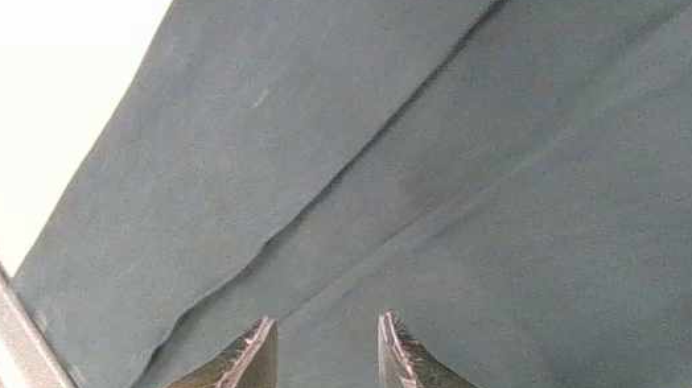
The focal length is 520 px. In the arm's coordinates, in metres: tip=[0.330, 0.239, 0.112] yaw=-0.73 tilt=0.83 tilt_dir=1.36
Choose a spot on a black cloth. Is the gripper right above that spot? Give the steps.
Black cloth: pixel (493, 143)
Where the gripper would land: (426, 273)
Gap right in the picture ≈ 0.027 m
Gap up in the picture ≈ 0.052 m
Picture right, in the arm's axes = (cos(yaw), sin(yaw)) = (cos(-0.73), sin(-0.73)) = (0.745, -0.667)
Picture up, in the arm's axes = (-sin(yaw), cos(yaw)) = (0.667, 0.745)
Move = gap right × picture right + gap up × picture up = 0.027 × (0.745, -0.667) + 0.052 × (0.667, 0.745) = (0.055, 0.021) m
Target = tip + move = (0.330, 0.239) + (0.055, 0.021) = (0.385, 0.260) m
Distance to move = √(0.055² + 0.021²) = 0.059 m
Lined up (within 0.02 m)? 0.059 ≥ 0.02, so no
